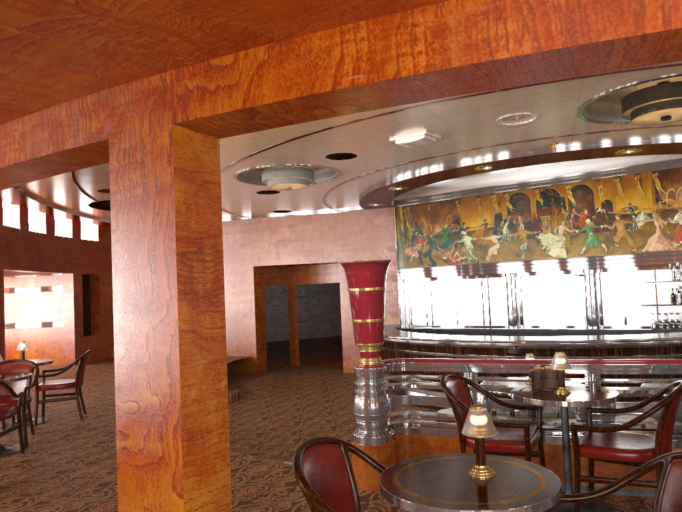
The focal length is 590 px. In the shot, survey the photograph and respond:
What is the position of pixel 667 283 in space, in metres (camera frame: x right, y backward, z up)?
(5.38, -9.73, -0.32)

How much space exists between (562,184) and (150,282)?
969cm

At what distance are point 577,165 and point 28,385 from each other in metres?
8.92

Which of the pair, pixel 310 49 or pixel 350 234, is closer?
pixel 310 49

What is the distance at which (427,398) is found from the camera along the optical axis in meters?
4.48

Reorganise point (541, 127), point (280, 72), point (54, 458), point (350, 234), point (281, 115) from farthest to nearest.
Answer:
1. point (350, 234)
2. point (541, 127)
3. point (54, 458)
4. point (281, 115)
5. point (280, 72)

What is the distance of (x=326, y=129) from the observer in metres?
6.51

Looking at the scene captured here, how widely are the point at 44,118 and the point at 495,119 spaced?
4.99 meters

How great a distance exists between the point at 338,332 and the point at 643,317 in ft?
50.3

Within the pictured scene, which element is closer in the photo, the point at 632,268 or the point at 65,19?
the point at 65,19

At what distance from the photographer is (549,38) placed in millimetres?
1623

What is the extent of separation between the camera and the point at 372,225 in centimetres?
1273

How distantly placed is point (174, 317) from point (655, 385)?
407 centimetres

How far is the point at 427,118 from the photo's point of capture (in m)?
6.29

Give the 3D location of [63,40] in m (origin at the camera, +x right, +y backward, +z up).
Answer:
(-0.88, -1.88, 0.71)

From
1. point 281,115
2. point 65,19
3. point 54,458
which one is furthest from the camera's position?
point 54,458

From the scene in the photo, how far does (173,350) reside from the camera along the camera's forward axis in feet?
7.01

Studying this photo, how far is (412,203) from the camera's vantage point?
40.5 ft

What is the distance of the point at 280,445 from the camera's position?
23.2 feet

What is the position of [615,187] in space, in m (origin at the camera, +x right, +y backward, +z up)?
(4.66, -10.04, 1.30)

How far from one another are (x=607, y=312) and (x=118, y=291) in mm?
9734

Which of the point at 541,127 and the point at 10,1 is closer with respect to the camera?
the point at 10,1

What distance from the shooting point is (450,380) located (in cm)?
405
